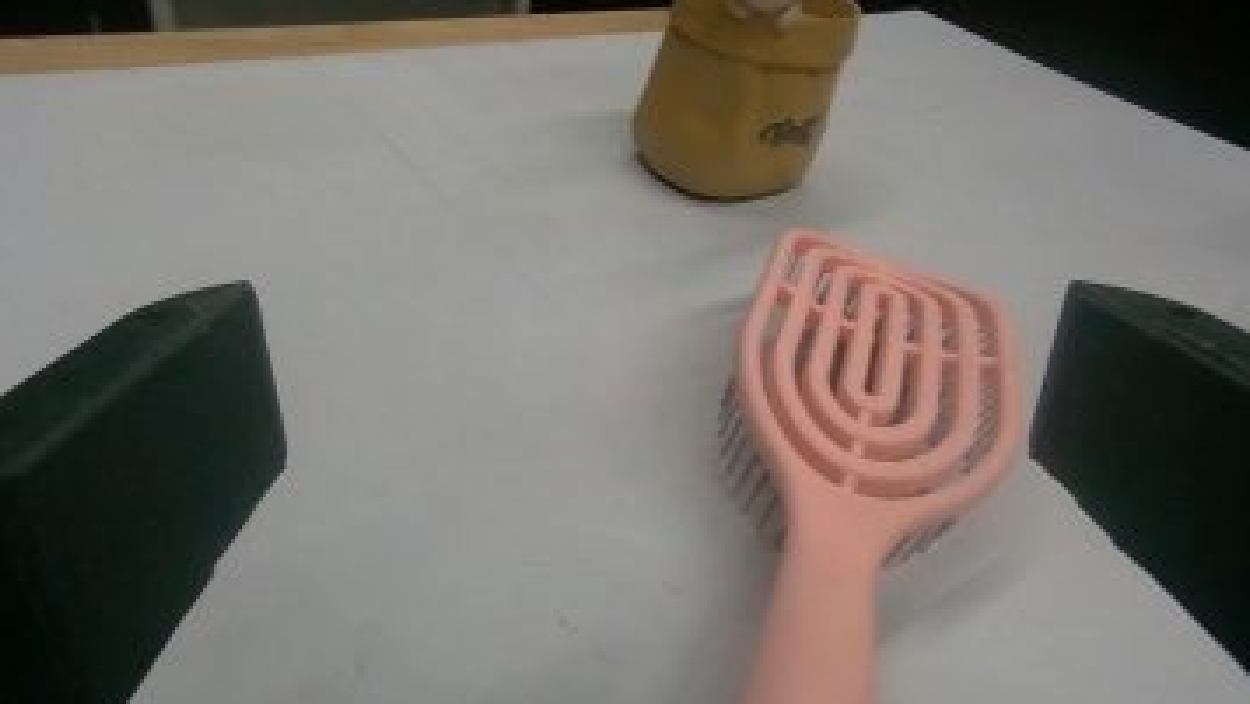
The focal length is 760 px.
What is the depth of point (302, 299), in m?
0.231
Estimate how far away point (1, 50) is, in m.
0.359
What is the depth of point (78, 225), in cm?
24.0
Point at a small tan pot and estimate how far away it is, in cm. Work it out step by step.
Position in the image: (740, 85)
Edge pixels: (658, 55), (828, 112)
Span in pixels = √((828 - 658)² + (112 - 55)²) = 179 px
True span ≈ 7.4 cm
Distance = focal length · true span / span in pixels = 760 · 7.4 / 179 = 31.4 cm
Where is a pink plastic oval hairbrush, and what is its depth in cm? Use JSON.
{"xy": [873, 397], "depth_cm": 19.0}
